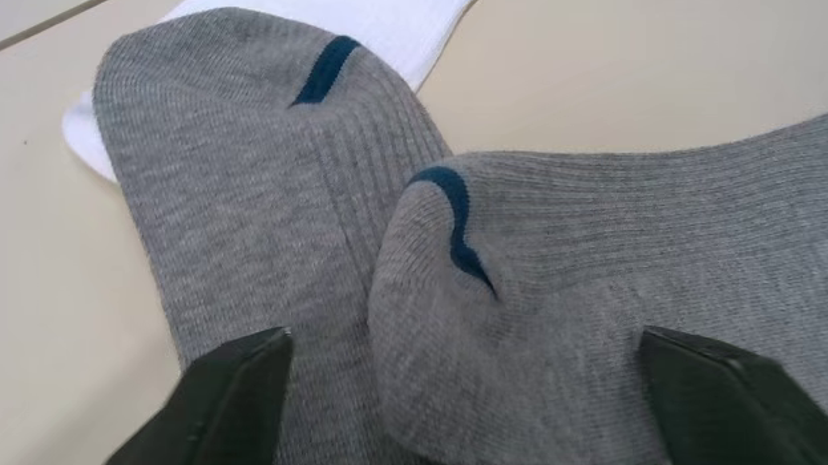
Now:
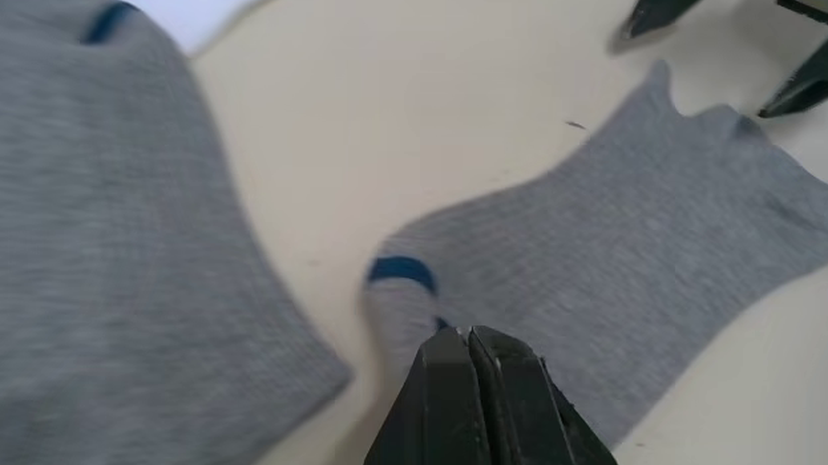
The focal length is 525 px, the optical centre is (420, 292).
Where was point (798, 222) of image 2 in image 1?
out of view
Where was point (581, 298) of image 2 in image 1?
moved
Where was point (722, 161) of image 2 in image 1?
out of view
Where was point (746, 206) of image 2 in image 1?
out of view
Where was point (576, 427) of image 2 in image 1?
on the gripper
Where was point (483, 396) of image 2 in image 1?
on the gripper
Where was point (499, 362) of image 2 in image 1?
on the gripper
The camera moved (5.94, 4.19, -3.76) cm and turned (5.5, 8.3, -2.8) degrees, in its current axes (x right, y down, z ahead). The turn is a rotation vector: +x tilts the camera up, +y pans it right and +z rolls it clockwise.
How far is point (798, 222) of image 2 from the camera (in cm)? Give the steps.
Match in image 1: out of view, so can't triangulate
Depth by eye: about 18.5 cm
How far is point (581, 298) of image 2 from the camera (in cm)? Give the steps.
Match in image 1: it moved, so can't triangulate
Depth by eye: about 14.3 cm
